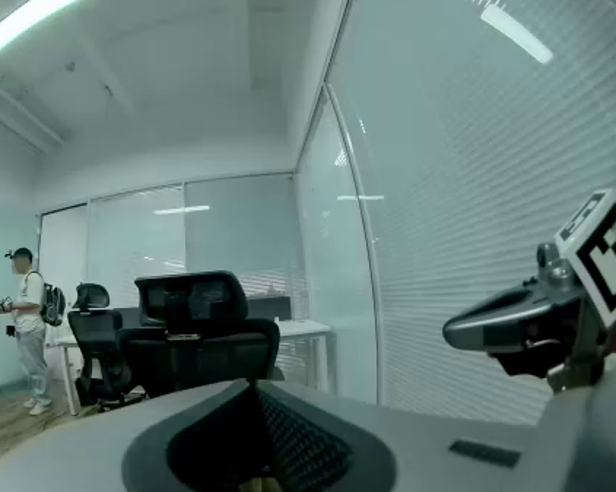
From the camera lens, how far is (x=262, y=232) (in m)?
2.323

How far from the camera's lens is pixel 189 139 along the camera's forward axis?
7.803 ft

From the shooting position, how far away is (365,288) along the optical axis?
4.008 feet

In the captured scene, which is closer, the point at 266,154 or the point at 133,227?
the point at 133,227

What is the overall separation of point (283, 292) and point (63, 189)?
10.601 feet

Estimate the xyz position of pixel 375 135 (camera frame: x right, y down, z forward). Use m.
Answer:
(0.338, -0.528, 1.041)

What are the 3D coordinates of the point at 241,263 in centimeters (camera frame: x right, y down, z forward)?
(-67.7, 17.5, 219.0)

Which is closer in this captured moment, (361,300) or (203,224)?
(361,300)

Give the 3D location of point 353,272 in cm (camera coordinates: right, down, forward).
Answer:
(27.7, 15.4, 134.4)

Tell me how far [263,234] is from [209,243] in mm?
585

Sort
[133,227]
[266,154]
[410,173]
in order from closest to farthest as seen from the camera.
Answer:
[410,173]
[133,227]
[266,154]

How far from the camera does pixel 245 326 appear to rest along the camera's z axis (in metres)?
0.566

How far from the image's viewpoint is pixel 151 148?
2228mm

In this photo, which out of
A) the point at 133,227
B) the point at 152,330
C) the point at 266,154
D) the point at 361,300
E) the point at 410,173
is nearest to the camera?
the point at 152,330

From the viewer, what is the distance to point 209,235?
85.34 inches

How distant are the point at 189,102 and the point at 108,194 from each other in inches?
65.47

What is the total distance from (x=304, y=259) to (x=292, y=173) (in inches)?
40.23

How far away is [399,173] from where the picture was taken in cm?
92.6

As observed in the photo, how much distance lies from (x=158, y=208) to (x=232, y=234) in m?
0.925

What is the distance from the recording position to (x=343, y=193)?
1.421 meters

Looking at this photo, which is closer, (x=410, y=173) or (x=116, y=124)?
(x=410, y=173)

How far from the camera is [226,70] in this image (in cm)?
234.8

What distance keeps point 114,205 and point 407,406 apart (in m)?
3.160
